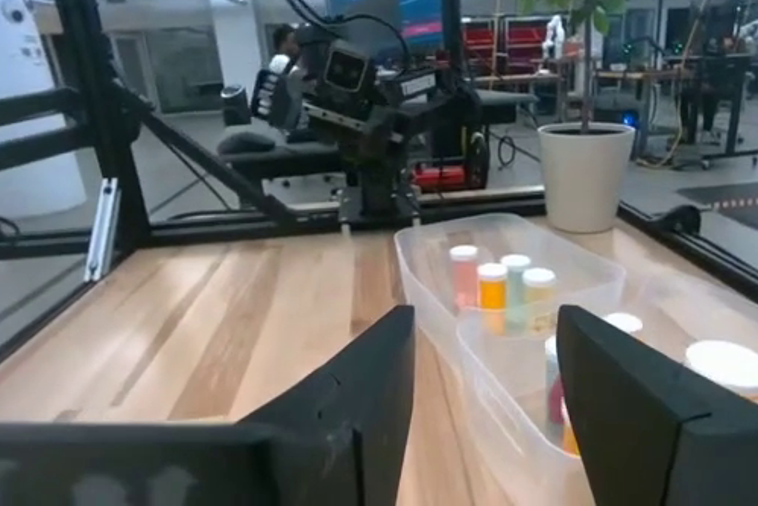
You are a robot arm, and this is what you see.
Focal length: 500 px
What's the range from the camera to the round white cap at column 725, row 362?
1: 11.3 in
2: 2.3 in
3: 3.9 in
4: 6.6 in
=> 1: 11.3 in
fingertips—the bottle at column 536, row 277 distance?
1: 13.2 in
2: 6.6 in
=> 1: 13.2 in
Operator question: how far should I jog the arm left/right and up/down to center on the round white cap at column 725, row 362?
1: 6.5 in left and 4.5 in down
2: 6.5 in right and 4.5 in up
3: 6.5 in right and 4.5 in down
4: 6.5 in left and 4.5 in up
=> 3: 6.5 in right and 4.5 in down
